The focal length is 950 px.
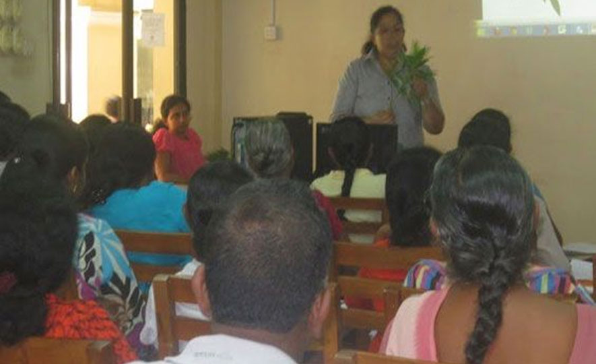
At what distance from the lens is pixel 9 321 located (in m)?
1.65

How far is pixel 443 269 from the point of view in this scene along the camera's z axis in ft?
6.97

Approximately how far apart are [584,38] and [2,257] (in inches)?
227

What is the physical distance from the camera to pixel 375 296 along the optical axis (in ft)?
7.80

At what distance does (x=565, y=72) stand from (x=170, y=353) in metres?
5.15

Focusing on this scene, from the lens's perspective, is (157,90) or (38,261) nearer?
(38,261)

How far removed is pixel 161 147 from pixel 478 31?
2532mm

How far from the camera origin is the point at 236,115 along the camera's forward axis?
827cm

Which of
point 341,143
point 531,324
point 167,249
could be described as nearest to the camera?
point 531,324

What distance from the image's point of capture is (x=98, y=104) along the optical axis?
276 inches

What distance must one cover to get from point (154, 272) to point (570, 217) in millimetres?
4689

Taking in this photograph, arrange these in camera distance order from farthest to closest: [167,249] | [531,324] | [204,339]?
[167,249]
[531,324]
[204,339]

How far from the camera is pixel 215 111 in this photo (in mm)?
8266

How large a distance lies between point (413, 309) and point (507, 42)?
5.50m

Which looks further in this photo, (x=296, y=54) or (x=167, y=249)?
(x=296, y=54)

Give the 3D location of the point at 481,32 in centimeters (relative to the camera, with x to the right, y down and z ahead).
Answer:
(136, -112, 705)

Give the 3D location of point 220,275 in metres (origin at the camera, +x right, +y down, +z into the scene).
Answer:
(-0.10, 0.12, 1.24)

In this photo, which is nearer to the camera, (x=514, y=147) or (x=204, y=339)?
(x=204, y=339)

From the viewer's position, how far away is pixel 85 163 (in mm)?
3113

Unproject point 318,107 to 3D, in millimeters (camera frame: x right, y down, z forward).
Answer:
(173, -615, 7824)

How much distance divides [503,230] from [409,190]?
3.25 ft

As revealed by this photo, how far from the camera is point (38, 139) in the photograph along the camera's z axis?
291 cm

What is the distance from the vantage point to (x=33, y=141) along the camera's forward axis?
2.91m
